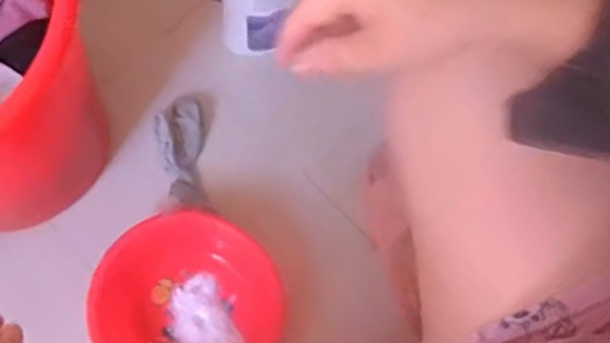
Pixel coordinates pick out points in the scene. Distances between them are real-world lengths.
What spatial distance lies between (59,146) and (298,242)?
334 millimetres

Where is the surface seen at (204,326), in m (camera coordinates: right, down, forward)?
(-0.129, 0.199, 0.824)

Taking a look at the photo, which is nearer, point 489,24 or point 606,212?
point 489,24

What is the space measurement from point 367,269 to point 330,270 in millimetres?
49

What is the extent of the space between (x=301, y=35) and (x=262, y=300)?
50.4 centimetres

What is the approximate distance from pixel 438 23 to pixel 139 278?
1.878ft

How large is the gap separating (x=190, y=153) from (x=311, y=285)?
0.242 metres

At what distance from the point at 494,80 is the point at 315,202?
449 mm

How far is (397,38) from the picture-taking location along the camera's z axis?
14.75 inches

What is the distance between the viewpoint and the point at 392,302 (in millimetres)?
846

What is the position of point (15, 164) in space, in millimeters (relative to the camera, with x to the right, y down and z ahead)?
(-338, -8, 751)

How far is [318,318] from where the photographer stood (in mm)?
864

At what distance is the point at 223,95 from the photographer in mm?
932

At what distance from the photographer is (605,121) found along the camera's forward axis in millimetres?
383

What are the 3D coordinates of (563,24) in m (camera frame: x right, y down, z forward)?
(0.135, -0.077, 0.360)

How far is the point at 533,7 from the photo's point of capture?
360mm

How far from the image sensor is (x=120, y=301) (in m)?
0.802

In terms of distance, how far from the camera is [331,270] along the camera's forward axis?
0.878 m

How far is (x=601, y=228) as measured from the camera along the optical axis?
459 mm
